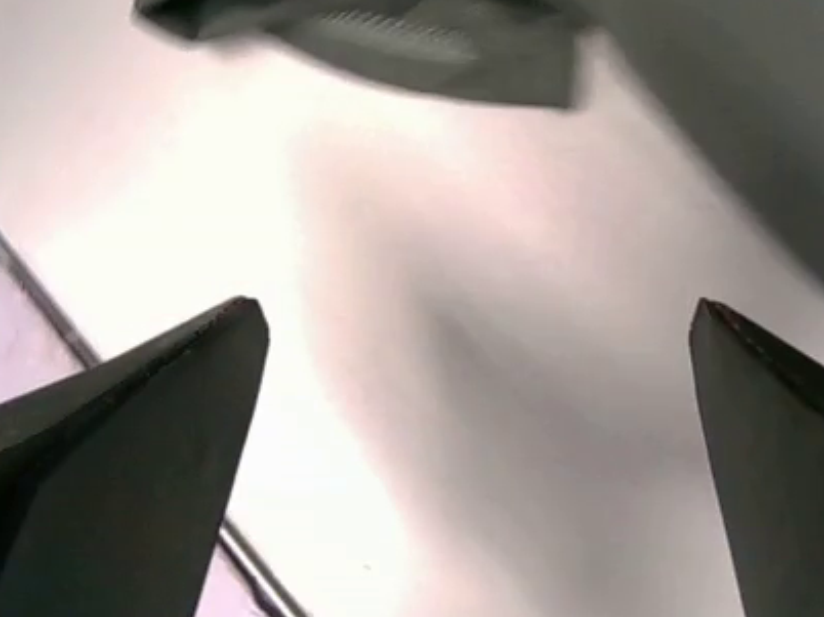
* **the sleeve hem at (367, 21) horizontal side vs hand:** Left.
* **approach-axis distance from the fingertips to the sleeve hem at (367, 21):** 100 millimeters.
